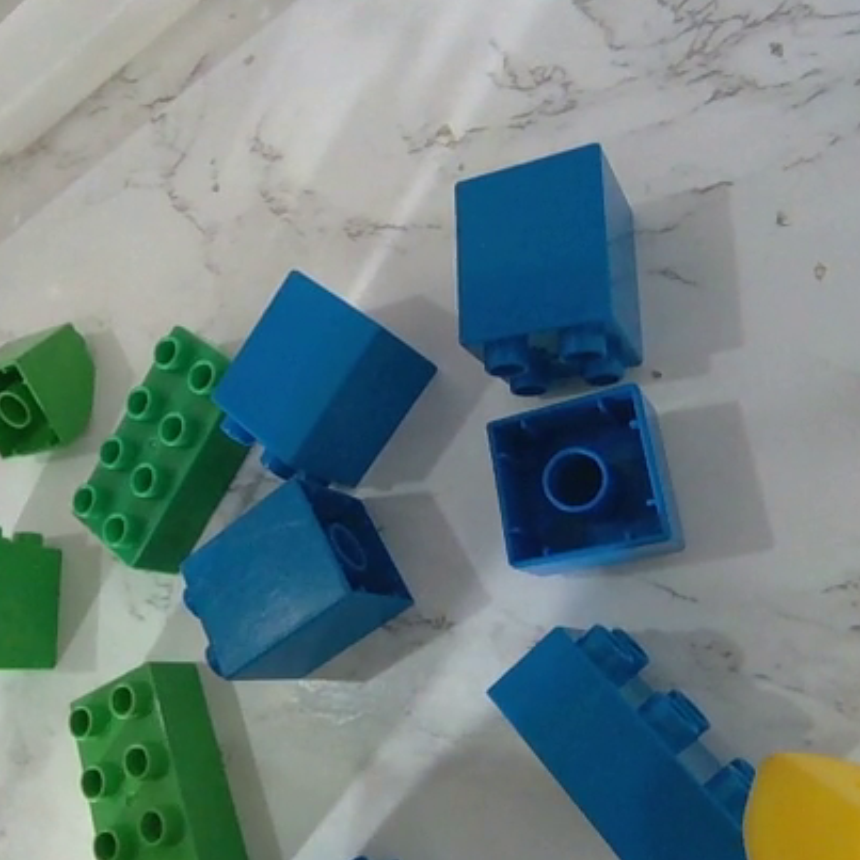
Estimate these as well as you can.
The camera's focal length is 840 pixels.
[request] With the camera turning rightward, would whatever is at the centre of the current view leave the shot earlier or later than the green brick at column 167, row 831?
[reply] later
[request] Is the blue plastic brick at column 622, row 745 in the direction the gripper goes when it moves right in the camera image?
[reply] yes
[request] Viewing the camera frame through a mirror by mistake, on which side of the gripper would the green brick at column 167, row 831 seem to be, left or right?
[reply] right
[request] In a horizontally flipped print of this photo, which half, right or left, should you tell a friend to check for the blue plastic brick at column 622, row 745?
[reply] left
